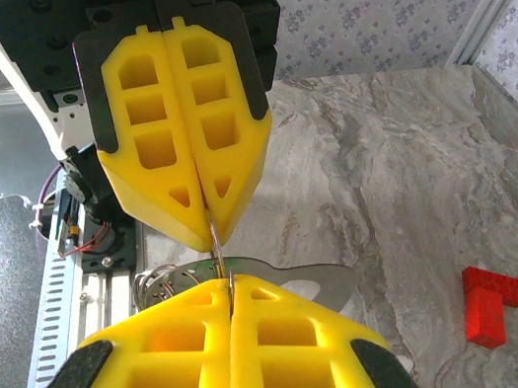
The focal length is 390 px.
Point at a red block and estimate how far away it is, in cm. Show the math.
Position in the image: (484, 303)
Edges: (485, 289), (485, 347)
Span in pixels = 347 - 289 = 58 px
Physical span ~ 6.5 cm
Distance from the camera = focal length * physical span / span in pixels = 390 * 6.5 / 58 = 43.7 cm
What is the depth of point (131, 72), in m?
0.117
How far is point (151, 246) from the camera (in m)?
0.530
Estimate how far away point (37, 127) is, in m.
0.671
